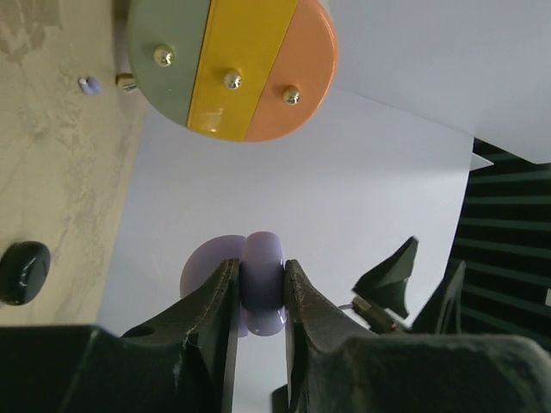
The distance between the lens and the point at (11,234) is 24 centimeters.
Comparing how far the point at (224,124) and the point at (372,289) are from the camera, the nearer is the point at (372,289).
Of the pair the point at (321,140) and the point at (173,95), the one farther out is the point at (321,140).
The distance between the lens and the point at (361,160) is 92 centimeters.
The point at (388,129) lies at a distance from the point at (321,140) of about 22 centimeters.
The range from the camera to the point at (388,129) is 94 centimeters.
